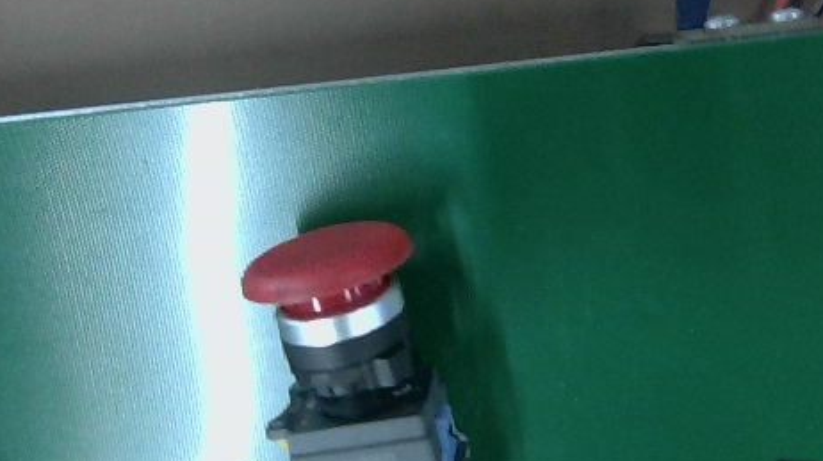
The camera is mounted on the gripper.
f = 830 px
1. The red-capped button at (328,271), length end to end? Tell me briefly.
Around 37 millimetres, longest side.
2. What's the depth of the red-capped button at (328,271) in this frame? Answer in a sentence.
It's about 173 millimetres away.
